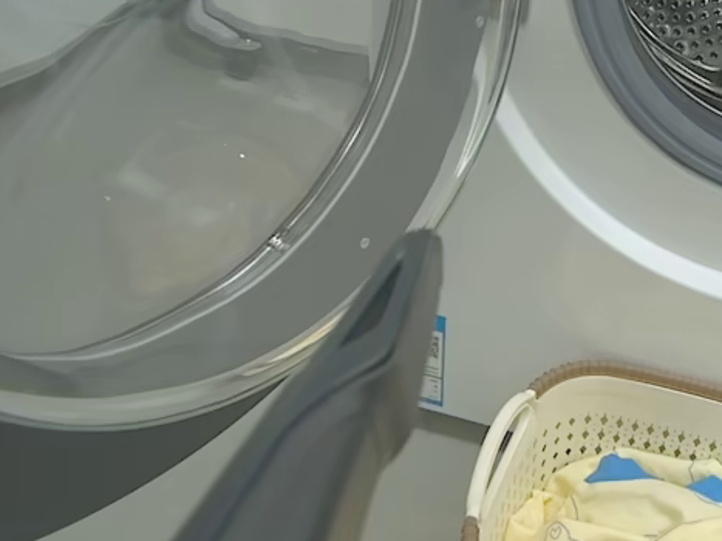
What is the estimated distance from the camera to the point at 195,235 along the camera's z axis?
0.37 meters

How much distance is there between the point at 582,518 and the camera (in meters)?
0.56

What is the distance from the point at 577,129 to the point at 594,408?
9.07 inches

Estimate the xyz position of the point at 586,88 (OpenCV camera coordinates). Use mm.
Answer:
(151, -125, 496)

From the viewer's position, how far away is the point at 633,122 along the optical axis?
493 millimetres

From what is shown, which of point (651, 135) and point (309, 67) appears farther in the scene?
point (651, 135)

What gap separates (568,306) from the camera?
580mm

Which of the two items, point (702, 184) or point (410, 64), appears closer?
point (410, 64)

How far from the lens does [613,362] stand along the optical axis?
587 millimetres

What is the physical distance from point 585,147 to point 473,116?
0.21 meters

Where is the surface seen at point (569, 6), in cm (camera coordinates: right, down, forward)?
(13.2, -17.3, 47.0)

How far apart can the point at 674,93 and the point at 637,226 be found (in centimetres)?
10.6

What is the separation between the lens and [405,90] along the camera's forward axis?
14.49 inches

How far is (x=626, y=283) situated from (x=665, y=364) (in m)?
0.08

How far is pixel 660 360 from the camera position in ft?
1.86

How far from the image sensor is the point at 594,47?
0.47 metres

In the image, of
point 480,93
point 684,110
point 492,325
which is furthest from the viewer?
point 492,325
